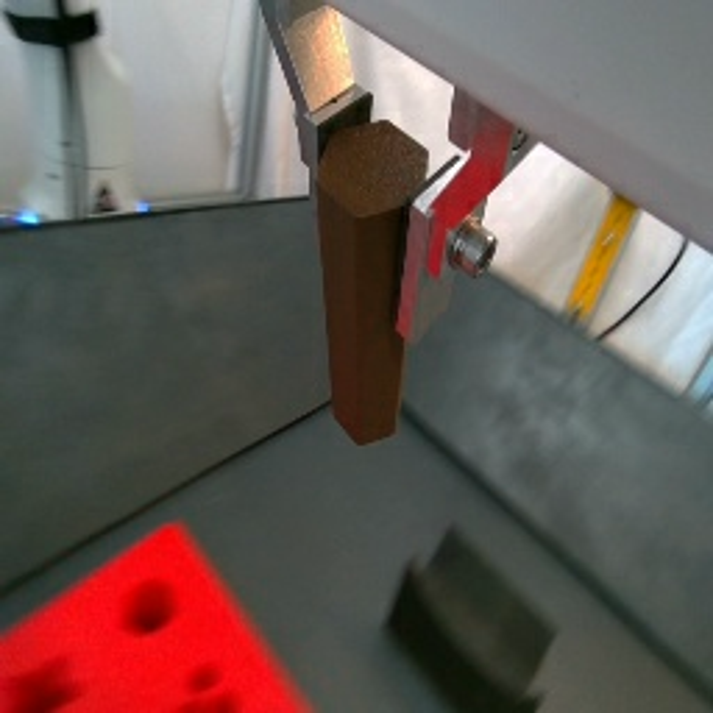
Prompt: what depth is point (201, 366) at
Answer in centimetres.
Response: 46.7 cm

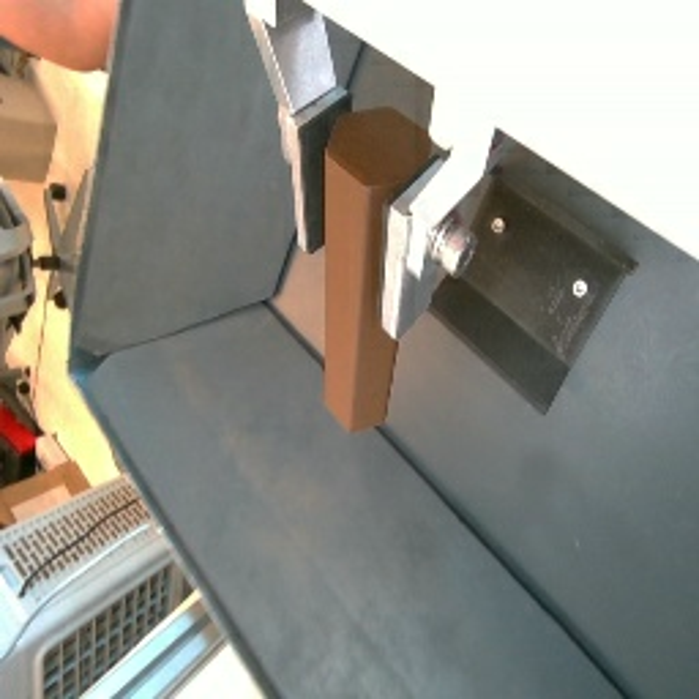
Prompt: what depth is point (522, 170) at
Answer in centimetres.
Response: 35.9 cm

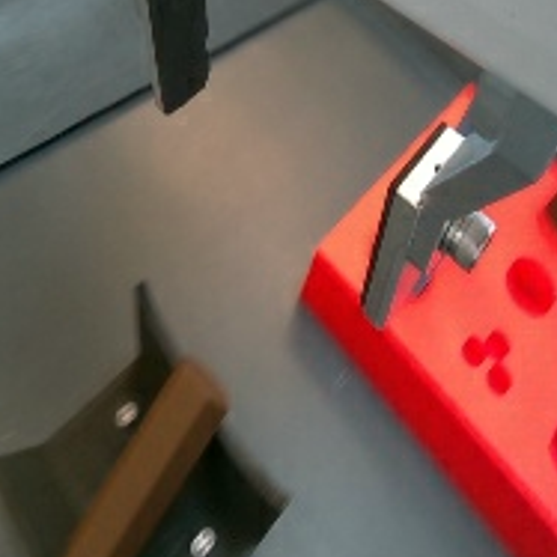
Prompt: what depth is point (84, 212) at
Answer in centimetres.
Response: 35.5 cm

